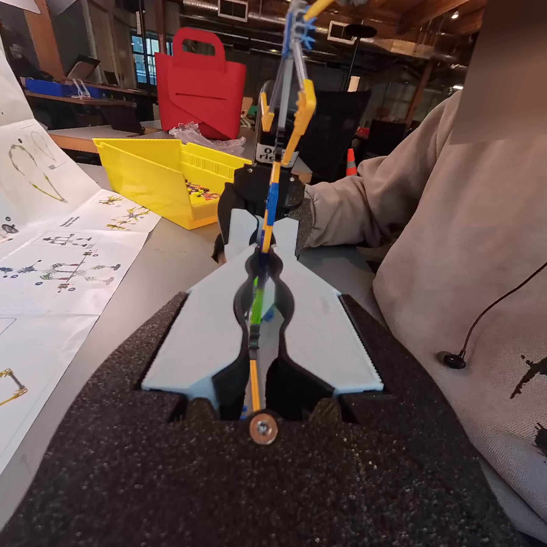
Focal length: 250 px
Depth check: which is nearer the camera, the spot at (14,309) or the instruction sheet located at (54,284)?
The spot at (14,309).
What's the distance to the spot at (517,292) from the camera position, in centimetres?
About 20.3 cm.
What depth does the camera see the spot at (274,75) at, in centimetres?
About 486.9 cm.
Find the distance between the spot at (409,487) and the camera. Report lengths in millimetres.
About 45 mm.
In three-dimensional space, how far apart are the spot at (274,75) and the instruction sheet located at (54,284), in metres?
About 6.059 m.
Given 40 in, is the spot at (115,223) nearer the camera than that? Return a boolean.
True
